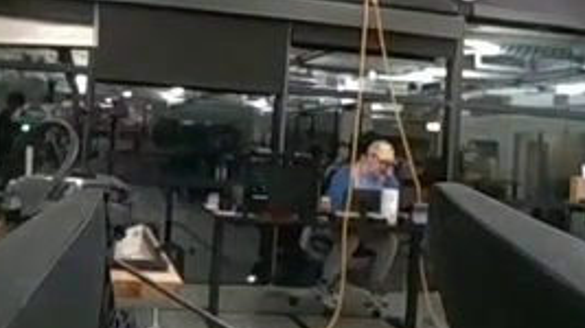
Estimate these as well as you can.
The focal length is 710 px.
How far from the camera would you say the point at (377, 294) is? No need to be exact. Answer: 486 centimetres.
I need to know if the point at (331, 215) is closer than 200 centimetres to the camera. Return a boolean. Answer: False
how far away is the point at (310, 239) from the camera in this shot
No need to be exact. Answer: 429 centimetres.
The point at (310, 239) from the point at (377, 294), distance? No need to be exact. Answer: 83 centimetres.
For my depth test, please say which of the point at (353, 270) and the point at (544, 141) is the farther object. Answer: The point at (544, 141).
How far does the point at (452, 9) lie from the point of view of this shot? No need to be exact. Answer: 520 centimetres.
